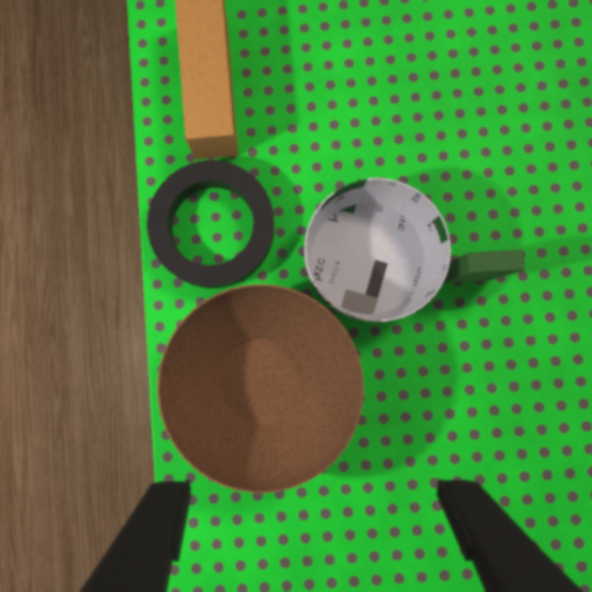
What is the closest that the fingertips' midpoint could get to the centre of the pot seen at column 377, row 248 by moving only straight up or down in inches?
About 5.1 inches

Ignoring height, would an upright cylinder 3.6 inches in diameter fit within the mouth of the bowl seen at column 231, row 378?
Yes

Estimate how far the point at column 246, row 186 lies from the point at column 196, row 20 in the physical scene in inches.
About 5.8 inches

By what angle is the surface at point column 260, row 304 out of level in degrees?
About 57°

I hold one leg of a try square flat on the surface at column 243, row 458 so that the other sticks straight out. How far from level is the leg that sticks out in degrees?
About 37°

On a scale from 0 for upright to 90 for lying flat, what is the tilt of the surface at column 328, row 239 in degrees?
About 90°

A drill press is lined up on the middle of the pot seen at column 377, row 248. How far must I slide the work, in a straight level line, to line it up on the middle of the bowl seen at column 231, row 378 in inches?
About 5.7 inches

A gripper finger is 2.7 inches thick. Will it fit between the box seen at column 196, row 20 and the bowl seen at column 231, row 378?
Yes

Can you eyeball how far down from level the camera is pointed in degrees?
About 85°

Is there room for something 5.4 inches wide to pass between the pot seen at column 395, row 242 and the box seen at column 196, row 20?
No

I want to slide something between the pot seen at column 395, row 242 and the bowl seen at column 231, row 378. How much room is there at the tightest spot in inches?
About 0.4 inches

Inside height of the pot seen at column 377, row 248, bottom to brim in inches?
About 1.9 inches

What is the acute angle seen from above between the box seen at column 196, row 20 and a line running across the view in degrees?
About 85°

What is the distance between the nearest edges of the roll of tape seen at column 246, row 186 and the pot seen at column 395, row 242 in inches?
About 1.2 inches

